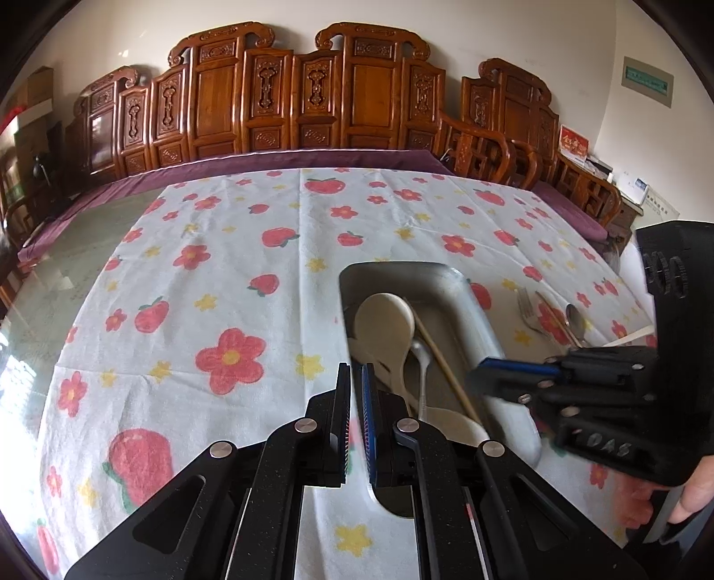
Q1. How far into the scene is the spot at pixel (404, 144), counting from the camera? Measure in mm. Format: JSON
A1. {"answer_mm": 1102}

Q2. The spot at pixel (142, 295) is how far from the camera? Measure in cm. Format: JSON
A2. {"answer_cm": 26.7}

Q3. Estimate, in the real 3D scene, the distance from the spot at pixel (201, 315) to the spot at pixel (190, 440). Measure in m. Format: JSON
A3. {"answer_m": 0.134}

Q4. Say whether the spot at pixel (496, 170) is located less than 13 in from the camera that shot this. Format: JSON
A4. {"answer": false}

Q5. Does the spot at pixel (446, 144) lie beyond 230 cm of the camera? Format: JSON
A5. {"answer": false}

